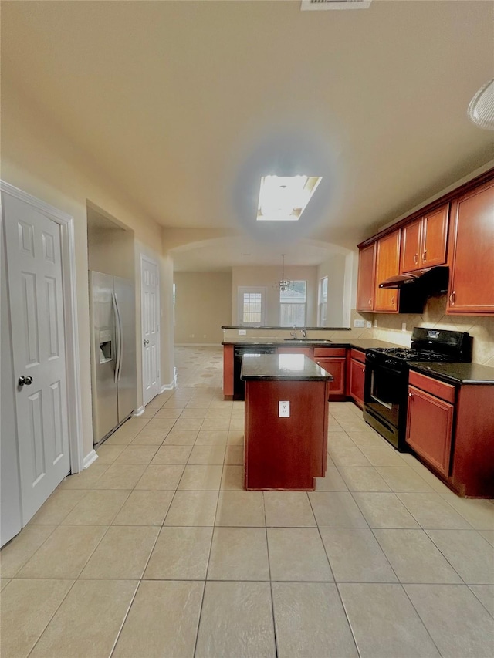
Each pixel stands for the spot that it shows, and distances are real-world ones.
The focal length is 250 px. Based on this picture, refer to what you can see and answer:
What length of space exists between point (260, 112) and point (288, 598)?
2.72 metres

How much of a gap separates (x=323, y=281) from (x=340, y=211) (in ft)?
13.9

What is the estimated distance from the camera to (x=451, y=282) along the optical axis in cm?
230

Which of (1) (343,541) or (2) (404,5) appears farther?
(1) (343,541)

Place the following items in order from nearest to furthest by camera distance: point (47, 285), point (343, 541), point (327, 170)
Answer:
point (343, 541) < point (47, 285) < point (327, 170)

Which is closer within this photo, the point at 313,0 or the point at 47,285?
the point at 313,0

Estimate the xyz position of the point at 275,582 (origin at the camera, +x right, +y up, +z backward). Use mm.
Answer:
(142, -1247, -1247)

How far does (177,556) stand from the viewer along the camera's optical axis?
1.38 m

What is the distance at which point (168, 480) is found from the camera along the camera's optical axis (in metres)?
2.00

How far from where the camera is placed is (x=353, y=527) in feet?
5.20

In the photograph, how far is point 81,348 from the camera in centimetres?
216

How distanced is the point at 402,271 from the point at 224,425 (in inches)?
108

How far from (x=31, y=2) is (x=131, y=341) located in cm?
258

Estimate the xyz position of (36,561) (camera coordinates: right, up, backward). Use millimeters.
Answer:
(-1118, -1239, -1351)

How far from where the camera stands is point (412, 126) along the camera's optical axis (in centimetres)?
177

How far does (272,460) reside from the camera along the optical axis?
1892 millimetres

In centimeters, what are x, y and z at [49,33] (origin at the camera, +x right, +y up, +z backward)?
(-94, 141, -121)

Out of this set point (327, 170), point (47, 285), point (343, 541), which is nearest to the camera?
point (343, 541)

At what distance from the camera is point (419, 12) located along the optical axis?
1104 mm

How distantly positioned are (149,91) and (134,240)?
1.77 metres

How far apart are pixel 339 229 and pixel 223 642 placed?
4.41 m

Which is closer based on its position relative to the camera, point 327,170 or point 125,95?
point 125,95

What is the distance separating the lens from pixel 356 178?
8.21ft
